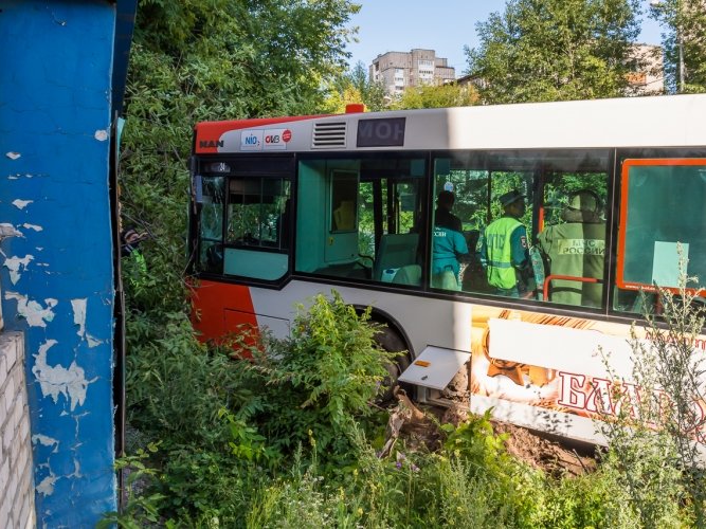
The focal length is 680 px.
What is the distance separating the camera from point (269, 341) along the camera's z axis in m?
4.95

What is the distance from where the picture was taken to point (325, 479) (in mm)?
4102

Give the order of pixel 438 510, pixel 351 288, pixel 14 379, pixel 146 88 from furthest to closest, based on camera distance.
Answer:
pixel 146 88
pixel 351 288
pixel 438 510
pixel 14 379

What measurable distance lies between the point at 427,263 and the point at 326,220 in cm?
147

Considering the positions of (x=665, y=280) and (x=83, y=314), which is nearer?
(x=83, y=314)

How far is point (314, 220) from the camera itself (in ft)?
23.6

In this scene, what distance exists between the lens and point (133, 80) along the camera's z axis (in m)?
11.7

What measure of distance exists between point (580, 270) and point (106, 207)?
3786mm

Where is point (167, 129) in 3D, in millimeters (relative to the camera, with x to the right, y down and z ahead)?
(-2975, -2168, 10948)

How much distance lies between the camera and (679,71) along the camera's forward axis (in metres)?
22.5

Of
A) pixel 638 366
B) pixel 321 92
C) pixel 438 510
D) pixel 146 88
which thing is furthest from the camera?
pixel 321 92

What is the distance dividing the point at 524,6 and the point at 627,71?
4422 mm

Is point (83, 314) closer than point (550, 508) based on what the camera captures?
Yes

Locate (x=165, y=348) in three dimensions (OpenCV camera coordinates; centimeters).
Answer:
(-163, 73, 595)

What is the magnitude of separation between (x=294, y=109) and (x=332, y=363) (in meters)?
11.8

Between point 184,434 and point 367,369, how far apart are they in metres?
1.27

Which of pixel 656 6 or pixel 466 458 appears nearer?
pixel 466 458

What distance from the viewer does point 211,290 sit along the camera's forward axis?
8.09 meters

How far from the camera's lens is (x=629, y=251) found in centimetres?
512

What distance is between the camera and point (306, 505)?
306 cm

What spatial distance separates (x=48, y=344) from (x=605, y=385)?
3.91 m

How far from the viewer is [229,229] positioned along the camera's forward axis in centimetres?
793

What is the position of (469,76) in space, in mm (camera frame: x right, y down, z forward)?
(4897, -7901, 28652)
